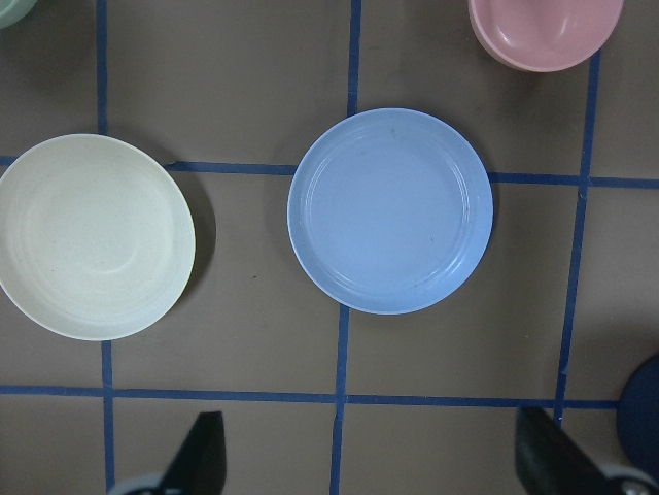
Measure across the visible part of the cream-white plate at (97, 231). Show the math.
Real size ~ 20.2 cm
Opposite edges: (97, 135), (97, 339)
Size in pixels = 339 - 135 = 204 px
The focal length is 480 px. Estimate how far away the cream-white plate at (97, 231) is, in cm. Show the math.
Distance from the camera = focal length * real size / size in pixels = 480 * 20.2 / 204 = 47.5 cm
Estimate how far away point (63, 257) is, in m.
0.483
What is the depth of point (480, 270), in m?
0.503
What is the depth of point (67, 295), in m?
0.486
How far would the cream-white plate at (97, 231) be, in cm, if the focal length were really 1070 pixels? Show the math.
Distance from the camera = focal length * real size / size in pixels = 1070 * 20.2 / 204 = 106.0 cm
